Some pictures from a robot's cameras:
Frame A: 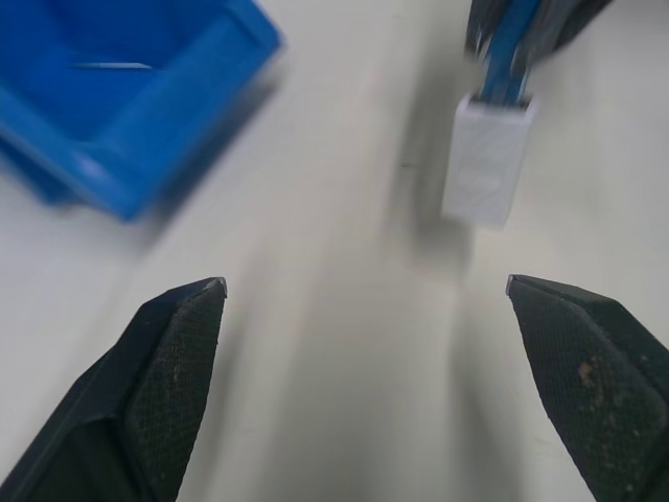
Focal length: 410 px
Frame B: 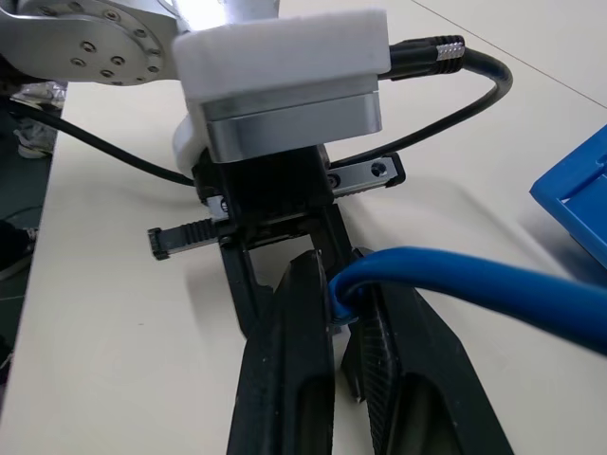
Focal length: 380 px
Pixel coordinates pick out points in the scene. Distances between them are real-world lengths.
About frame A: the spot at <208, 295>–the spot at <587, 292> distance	78 mm.
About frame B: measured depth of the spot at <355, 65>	84 mm.
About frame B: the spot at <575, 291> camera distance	41 mm.
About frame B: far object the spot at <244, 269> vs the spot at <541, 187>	The spot at <541, 187>.
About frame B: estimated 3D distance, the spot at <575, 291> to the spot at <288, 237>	116 mm.
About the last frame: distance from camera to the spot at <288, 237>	152 mm.
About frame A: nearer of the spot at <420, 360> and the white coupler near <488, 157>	The white coupler near <488, 157>.
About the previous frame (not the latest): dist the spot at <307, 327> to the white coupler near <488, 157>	84 mm.
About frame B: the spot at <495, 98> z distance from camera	159 mm.
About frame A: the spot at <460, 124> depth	118 mm.
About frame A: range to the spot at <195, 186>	197 mm.
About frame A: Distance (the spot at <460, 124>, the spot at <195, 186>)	129 mm.
